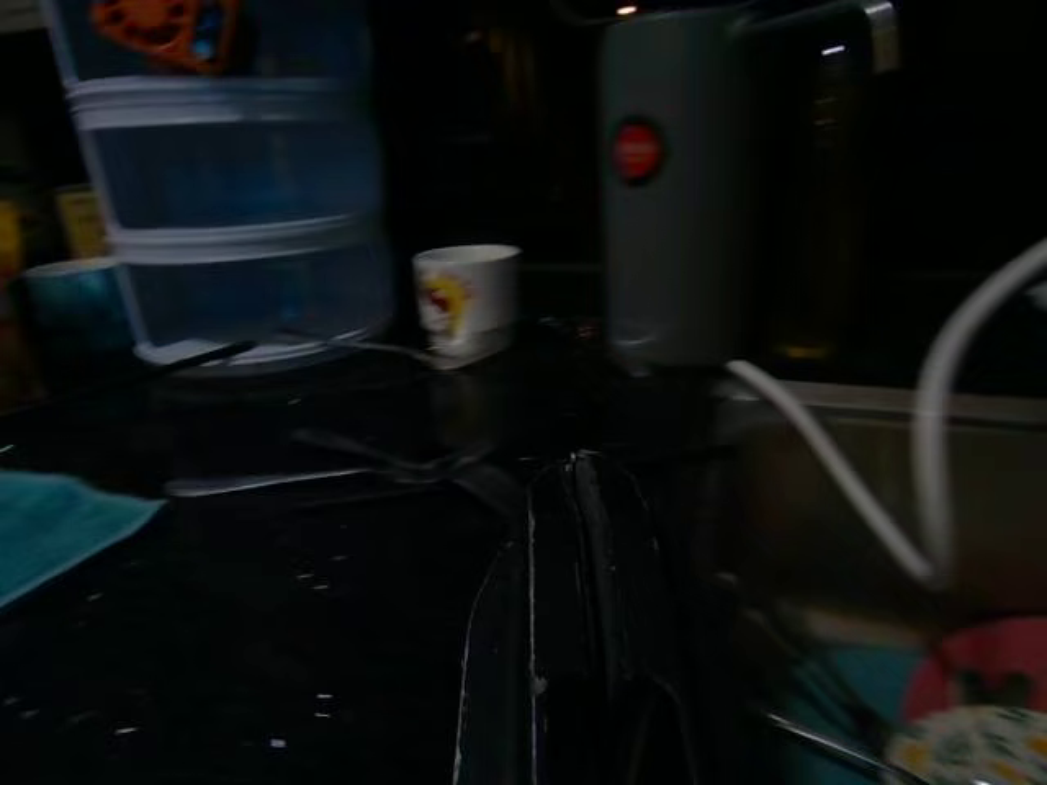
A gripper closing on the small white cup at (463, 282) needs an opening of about 3.1 in.
